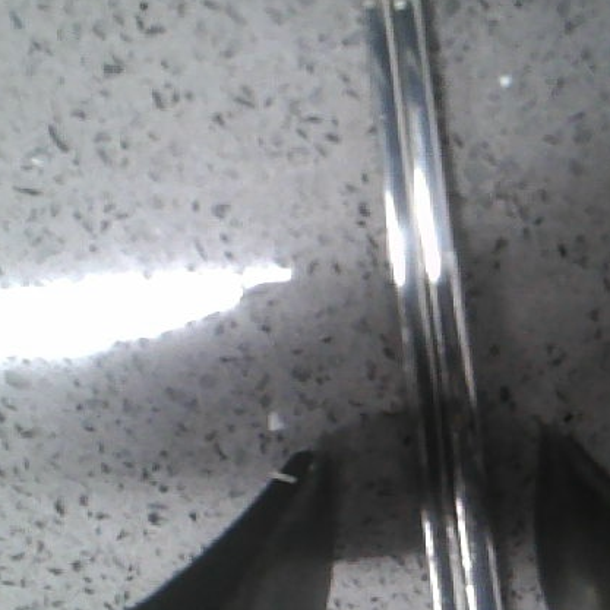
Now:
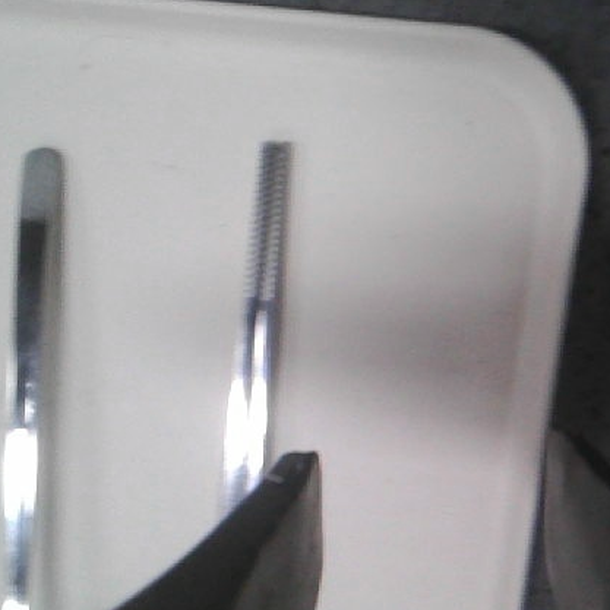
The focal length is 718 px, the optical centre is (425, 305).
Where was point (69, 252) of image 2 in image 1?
out of view
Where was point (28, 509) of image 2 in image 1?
out of view
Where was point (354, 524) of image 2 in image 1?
out of view
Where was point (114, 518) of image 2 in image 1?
out of view
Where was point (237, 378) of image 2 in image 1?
out of view
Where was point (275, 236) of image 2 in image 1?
out of view
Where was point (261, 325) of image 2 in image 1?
out of view
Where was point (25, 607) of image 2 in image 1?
out of view
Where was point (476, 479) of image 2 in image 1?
out of view
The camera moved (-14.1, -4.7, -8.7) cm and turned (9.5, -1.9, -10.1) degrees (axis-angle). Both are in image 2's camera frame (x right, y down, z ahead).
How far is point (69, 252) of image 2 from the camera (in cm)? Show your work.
In image 1: out of view, so can't triangulate
Estimated depth ≈ 18.9 cm
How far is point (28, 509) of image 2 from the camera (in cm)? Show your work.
In image 1: out of view, so can't triangulate
Estimated depth ≈ 19.5 cm
